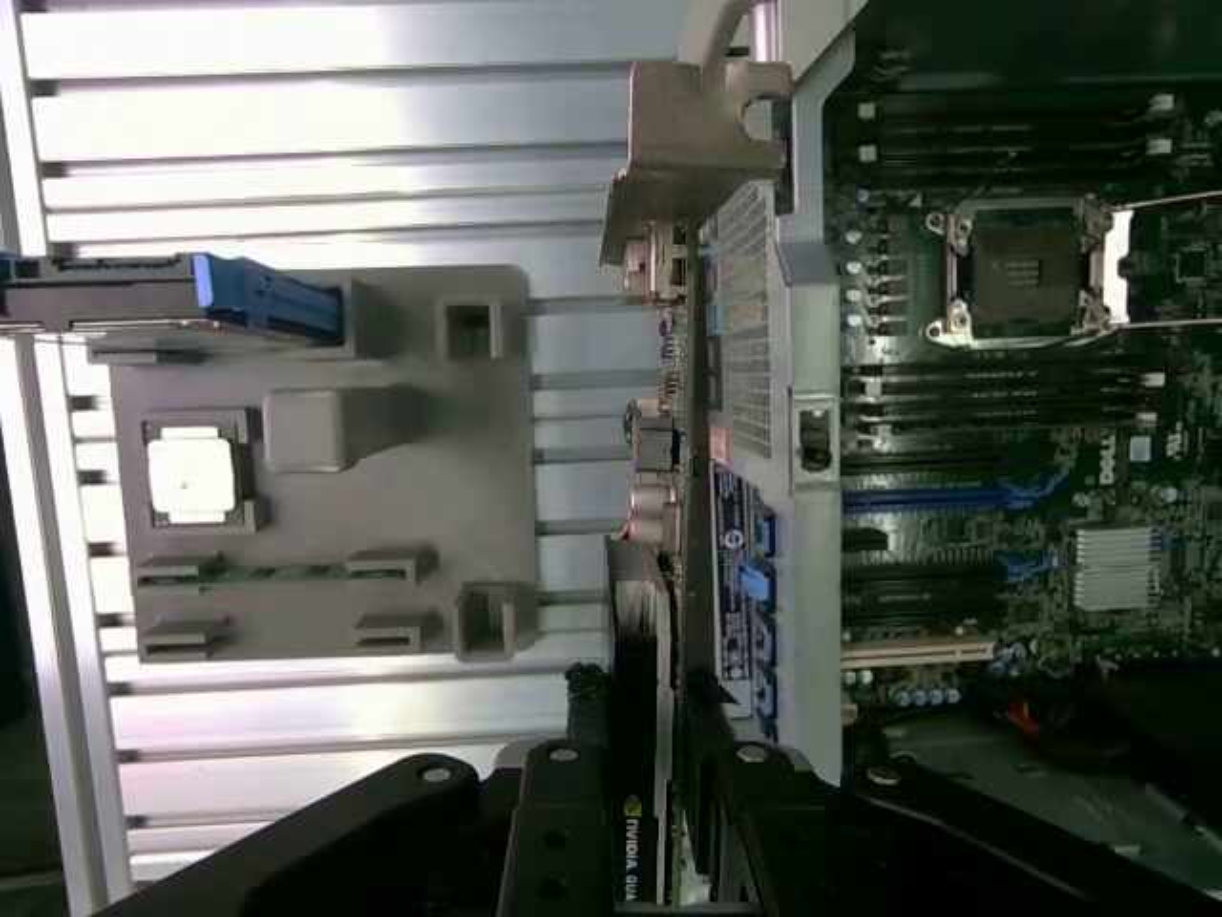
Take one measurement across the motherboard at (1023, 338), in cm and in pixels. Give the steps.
True size ≈ 30.7 cm
Edge pixels: (1023, 92), (1023, 677)
Size in the image = 677 - 92 = 585 px
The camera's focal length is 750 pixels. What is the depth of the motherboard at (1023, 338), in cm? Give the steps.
Distance from the camera = focal length × true size / size in the image = 750 × 30.7 / 585 = 39.4 cm
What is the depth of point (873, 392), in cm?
38.0
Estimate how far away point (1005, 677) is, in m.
0.41
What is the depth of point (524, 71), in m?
0.39
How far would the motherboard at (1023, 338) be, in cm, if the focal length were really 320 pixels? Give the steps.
Distance from the camera = focal length × true size / size in the image = 320 × 30.7 / 585 = 16.8 cm
